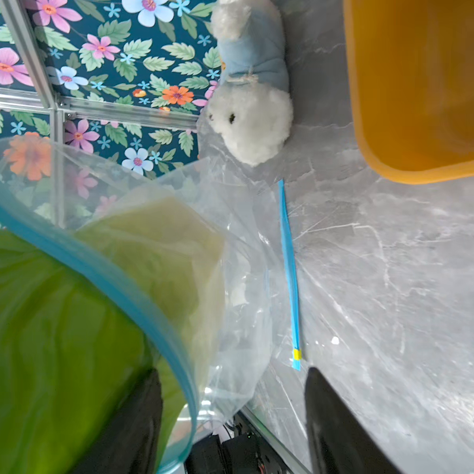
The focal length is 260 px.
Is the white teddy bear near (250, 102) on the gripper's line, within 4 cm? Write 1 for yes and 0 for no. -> 0
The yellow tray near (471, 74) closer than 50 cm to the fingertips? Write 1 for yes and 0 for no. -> 1
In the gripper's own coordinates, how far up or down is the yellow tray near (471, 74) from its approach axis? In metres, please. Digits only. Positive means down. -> -0.097
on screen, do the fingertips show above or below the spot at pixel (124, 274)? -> below
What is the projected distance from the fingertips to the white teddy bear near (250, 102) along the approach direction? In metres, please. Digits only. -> 0.317
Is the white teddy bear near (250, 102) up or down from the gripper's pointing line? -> up
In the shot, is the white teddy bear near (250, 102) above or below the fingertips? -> above
